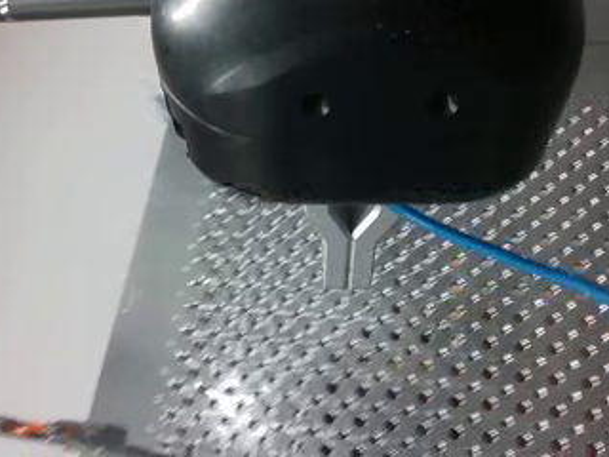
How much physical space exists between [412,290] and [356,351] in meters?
0.058

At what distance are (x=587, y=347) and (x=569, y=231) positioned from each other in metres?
0.082

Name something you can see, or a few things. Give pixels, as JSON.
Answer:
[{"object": "cable", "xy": [552, 271]}]

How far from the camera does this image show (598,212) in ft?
1.332

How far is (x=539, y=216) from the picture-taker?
413 mm

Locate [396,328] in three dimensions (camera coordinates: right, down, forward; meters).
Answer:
(0.063, 0.069, 0.395)

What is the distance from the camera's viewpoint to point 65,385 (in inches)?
16.96

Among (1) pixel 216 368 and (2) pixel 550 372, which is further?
(1) pixel 216 368

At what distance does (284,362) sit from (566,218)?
0.729ft

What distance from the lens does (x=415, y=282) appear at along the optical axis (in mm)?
407

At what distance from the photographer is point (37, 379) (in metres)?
0.438

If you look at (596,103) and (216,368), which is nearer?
(216,368)

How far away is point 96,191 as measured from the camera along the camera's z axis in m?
0.521

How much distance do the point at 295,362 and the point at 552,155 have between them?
0.799 feet

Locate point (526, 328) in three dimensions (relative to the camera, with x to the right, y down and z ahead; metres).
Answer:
(0.146, 0.066, 0.379)

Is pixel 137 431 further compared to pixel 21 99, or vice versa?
pixel 21 99

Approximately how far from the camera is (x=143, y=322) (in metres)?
0.433

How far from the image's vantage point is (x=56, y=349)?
1.469 feet
